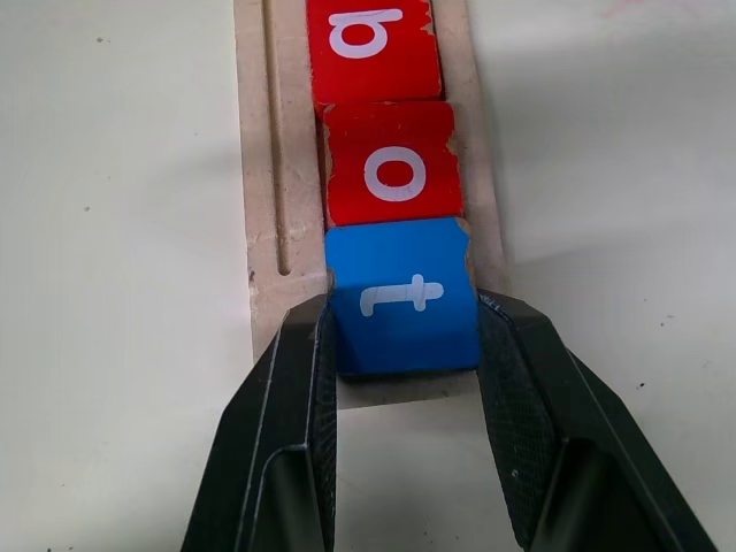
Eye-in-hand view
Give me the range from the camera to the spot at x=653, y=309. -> 13.0 centimetres
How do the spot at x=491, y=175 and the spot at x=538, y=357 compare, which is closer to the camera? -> the spot at x=538, y=357
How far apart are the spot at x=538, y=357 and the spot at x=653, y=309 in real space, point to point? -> 8.4 centimetres
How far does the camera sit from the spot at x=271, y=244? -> 11.9 centimetres
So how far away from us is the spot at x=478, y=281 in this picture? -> 12.2 centimetres
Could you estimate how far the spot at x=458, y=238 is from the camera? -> 10.9 centimetres
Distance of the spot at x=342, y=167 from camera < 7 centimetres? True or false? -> false
